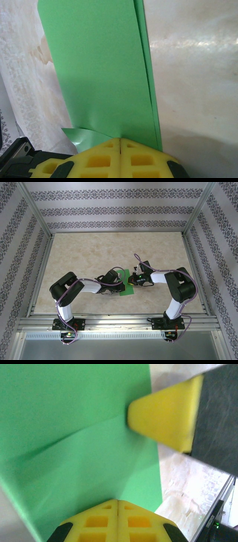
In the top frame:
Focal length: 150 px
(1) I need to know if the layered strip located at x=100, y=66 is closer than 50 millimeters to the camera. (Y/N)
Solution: N
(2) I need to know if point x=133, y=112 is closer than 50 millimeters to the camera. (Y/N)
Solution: N
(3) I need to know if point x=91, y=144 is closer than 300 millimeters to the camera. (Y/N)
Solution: Y
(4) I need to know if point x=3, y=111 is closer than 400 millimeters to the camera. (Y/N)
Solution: N
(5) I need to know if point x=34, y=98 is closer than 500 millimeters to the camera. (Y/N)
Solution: Y
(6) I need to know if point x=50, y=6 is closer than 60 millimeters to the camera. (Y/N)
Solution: N
